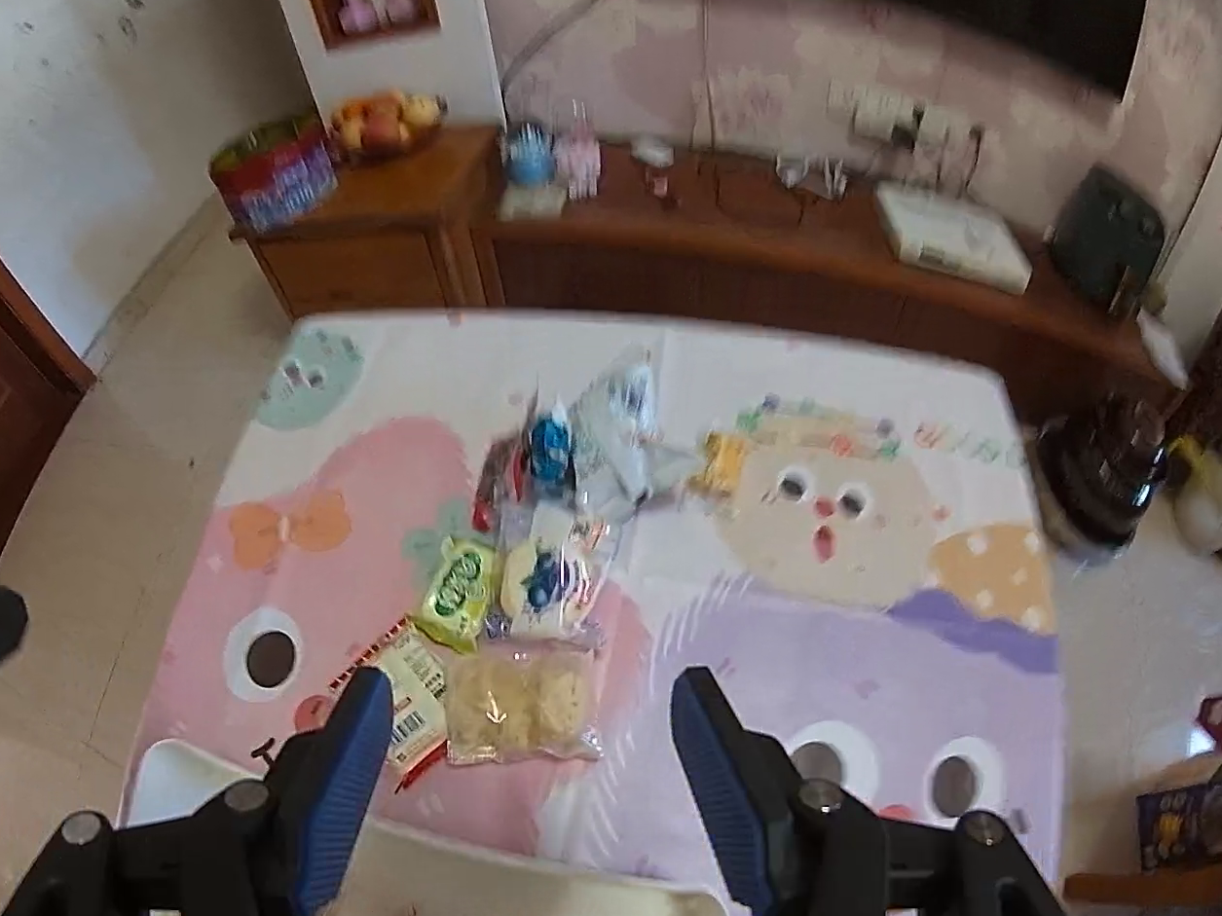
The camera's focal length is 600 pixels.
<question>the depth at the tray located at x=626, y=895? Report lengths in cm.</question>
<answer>~27.9 cm</answer>
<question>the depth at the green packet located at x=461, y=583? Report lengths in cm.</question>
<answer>~36.3 cm</answer>
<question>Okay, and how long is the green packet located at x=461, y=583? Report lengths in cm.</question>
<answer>~6.8 cm</answer>
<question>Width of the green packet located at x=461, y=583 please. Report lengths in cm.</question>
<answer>~4.3 cm</answer>
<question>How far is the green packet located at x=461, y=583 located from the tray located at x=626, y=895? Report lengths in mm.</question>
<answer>~211 mm</answer>
